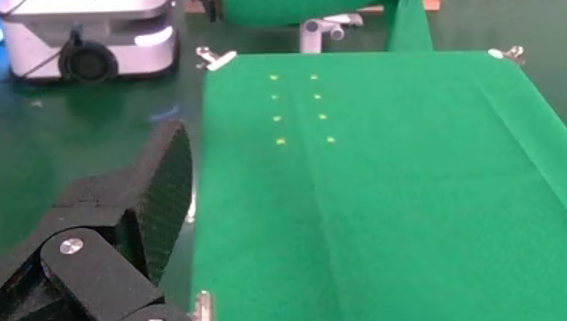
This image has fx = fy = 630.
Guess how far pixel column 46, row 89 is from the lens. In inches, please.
I'd estimate 73.2 inches.
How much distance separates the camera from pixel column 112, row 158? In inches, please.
Looks like 62.7 inches.
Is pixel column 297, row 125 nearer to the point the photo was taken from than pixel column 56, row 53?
Yes.
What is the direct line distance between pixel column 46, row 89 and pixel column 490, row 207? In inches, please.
Roughly 57.7 inches in a straight line.
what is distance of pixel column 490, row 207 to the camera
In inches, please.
Depth: 30.0 inches.
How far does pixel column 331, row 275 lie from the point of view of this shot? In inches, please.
The camera is 27.1 inches from pixel column 331, row 275.
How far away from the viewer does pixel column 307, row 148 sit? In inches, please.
Depth: 33.8 inches.
